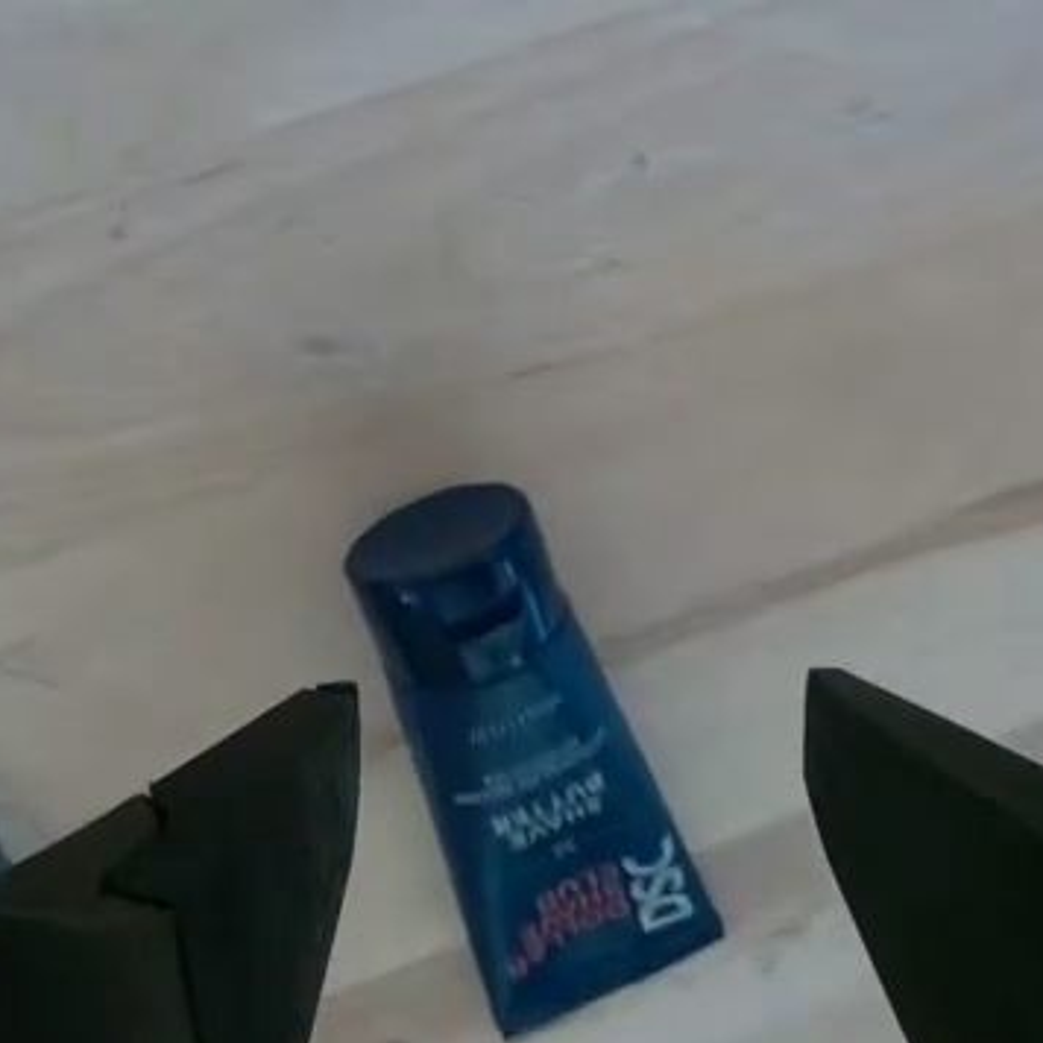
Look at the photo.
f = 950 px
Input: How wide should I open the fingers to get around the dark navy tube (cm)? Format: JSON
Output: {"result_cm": 3.4}
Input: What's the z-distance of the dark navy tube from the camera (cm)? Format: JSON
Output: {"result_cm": 14.7}
